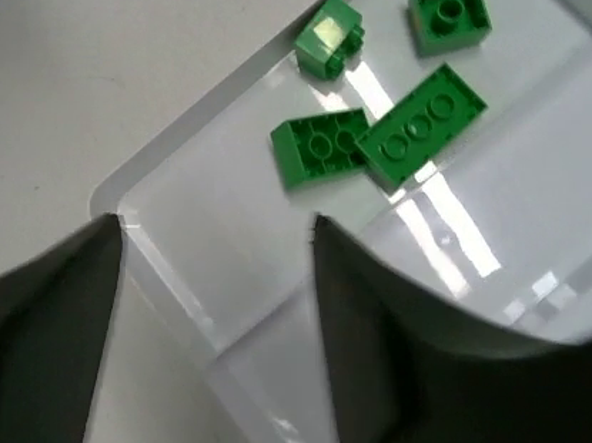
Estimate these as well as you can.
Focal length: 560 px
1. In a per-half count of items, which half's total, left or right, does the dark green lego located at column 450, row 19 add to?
right
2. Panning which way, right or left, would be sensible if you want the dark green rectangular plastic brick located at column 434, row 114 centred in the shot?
right
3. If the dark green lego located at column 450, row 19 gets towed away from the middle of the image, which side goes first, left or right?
right
